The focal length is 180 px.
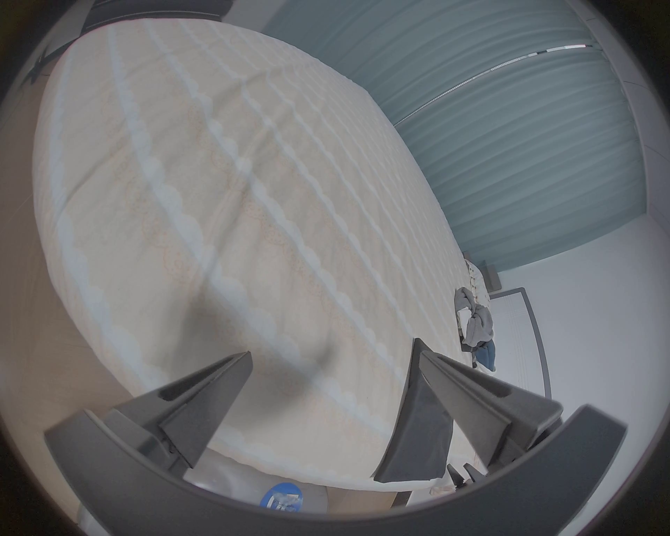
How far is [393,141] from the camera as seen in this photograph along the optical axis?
2.312 ft

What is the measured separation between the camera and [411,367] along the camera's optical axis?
9.48 inches

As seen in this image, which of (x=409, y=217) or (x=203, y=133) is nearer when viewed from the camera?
(x=203, y=133)

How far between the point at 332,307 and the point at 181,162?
185 millimetres

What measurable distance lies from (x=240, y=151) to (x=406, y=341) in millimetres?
325

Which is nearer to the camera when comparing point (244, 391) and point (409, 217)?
point (244, 391)

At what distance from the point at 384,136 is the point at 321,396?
78.8cm

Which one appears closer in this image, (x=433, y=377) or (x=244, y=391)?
(x=433, y=377)

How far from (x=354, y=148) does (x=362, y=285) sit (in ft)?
0.962

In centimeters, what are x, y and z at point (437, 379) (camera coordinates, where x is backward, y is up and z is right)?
(-7.0, -5.2, 4.9)

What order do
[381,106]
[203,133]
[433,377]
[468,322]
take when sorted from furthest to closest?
[381,106] → [468,322] → [203,133] → [433,377]

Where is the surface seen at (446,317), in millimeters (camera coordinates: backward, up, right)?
(-451, -136, 314)

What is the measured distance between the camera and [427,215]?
2.086 ft

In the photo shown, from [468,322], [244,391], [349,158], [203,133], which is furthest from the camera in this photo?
[468,322]

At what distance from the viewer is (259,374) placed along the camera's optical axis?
108 mm

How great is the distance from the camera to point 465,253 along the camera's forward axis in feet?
5.100

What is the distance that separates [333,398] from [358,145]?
0.454m

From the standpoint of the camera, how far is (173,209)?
0.314 feet

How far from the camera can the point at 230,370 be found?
7.0cm

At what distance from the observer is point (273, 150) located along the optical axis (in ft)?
0.579

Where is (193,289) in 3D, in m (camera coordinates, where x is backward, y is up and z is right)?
(-0.096, -0.013, -0.089)

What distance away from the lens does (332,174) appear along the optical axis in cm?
24.3

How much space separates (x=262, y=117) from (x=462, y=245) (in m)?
1.882
